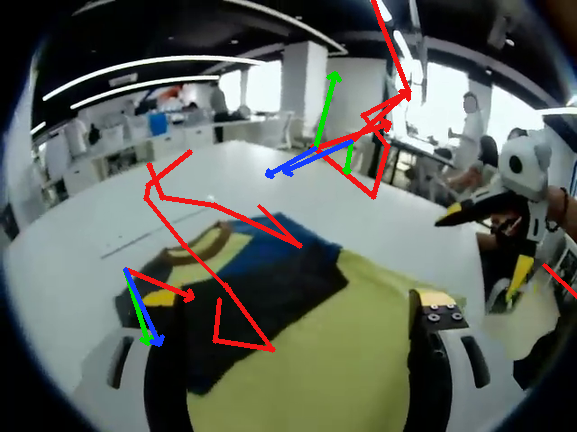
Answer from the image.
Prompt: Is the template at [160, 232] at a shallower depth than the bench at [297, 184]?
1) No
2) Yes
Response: 2

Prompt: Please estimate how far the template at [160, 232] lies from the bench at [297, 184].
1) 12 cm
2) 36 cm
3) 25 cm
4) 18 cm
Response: 2

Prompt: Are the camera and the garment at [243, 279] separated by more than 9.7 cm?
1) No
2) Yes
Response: 2

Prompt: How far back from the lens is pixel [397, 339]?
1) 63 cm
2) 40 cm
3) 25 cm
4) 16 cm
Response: 4

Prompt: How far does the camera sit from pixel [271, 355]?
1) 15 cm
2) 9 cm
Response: 1

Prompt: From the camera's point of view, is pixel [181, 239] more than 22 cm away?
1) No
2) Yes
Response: 2

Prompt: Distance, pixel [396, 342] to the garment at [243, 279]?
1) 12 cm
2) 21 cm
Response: 2

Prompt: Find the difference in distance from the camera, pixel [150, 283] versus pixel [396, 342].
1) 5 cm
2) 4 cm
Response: 2

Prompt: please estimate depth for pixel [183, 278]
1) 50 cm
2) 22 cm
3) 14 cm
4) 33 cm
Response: 2

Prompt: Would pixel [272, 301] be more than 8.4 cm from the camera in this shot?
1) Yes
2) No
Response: 1

